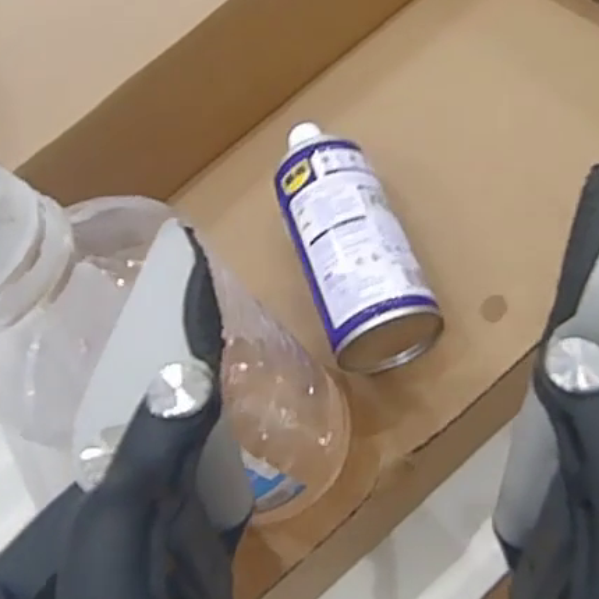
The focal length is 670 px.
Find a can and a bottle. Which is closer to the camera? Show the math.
Can: pixel (371, 294), depth ≈ 24.5 cm
Bottle: pixel (29, 279), depth ≈ 12.9 cm
Compare the depths: 12.9 < 24.5
Answer: bottle
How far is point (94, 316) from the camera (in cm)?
14.0
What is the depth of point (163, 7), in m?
0.344
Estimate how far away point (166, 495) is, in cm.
7.6
